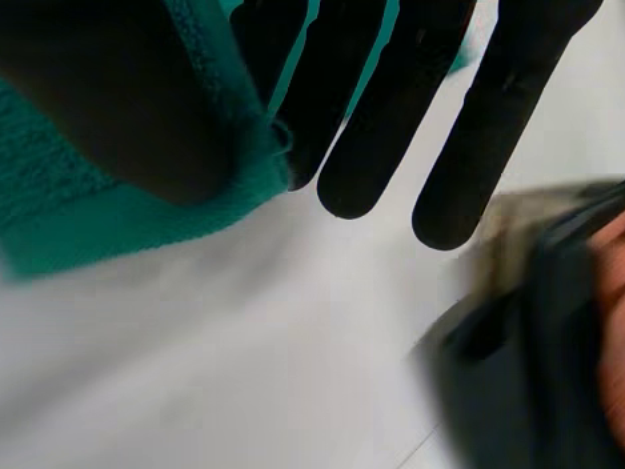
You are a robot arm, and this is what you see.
- Any idea how far point [568, 189] is from point [253, 280]? Give it in centimetres.
- 29.1 centimeters
- Any idea how far point [312, 252] is from point [211, 297]? Give it in centimetres.
- 5.5 centimeters
- Any idea how far point [104, 412] is from point [332, 384]? Give it in centimetres.
- 10.2 centimeters
- Report the depth value at point [332, 384]. Give it in centimetres.
- 23.8 centimeters
- Quick one: depth of point [312, 252]? Give it in centimetres.
- 23.8 centimeters
- Compare point [211, 297] with point [104, 412]: which one is closer to the camera?
- Point [104, 412]
- Am I right that point [91, 281] is closer to the camera than point [253, 280], or not? Reply YES or NO.
- YES
